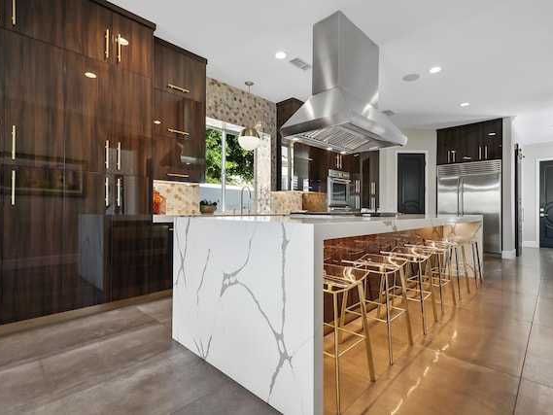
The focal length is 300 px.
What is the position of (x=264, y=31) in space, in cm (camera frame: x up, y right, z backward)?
(181, -12, -304)

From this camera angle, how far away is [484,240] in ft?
19.9

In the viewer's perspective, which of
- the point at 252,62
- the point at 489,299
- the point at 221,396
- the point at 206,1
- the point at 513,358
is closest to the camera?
the point at 221,396

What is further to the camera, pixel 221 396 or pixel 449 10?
pixel 449 10

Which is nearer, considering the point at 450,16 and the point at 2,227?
the point at 2,227

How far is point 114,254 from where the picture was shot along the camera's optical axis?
2.68 m

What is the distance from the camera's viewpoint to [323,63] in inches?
111

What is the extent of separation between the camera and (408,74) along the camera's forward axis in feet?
13.1

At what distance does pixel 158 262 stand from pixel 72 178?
115 centimetres

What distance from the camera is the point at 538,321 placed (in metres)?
2.55

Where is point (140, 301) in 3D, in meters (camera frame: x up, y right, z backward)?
(-0.96, -1.39, -2.98)

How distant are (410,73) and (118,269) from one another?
13.8ft

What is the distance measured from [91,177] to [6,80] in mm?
877

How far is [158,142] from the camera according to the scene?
10.5ft

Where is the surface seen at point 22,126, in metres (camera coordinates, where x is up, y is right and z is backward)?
(0.61, -1.92, -2.18)

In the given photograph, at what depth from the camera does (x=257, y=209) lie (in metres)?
4.87

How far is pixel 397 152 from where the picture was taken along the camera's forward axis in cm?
686

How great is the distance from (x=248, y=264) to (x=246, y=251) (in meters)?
0.07

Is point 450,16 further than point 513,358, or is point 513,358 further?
point 450,16

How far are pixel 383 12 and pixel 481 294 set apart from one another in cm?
308

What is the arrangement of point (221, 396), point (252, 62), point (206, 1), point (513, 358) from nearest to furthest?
point (221, 396)
point (513, 358)
point (206, 1)
point (252, 62)

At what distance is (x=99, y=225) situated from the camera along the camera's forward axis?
2.59m

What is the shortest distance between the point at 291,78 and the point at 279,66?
36cm
